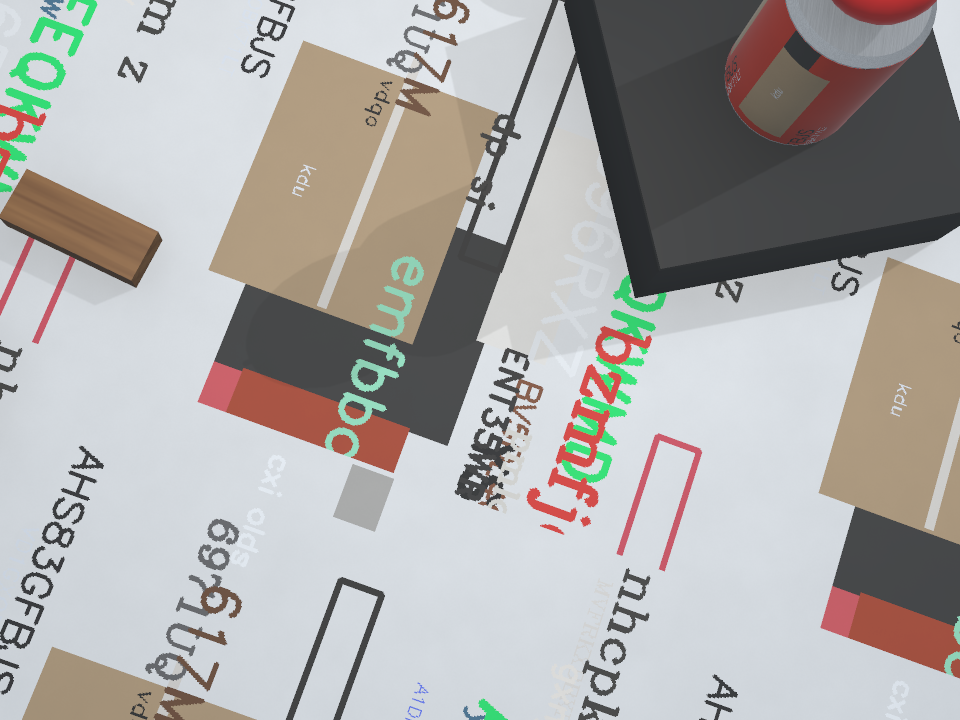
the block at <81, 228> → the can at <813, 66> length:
39.3 cm
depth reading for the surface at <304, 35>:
76.3 cm
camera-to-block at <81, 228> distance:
71.1 cm
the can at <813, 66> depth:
61.9 cm
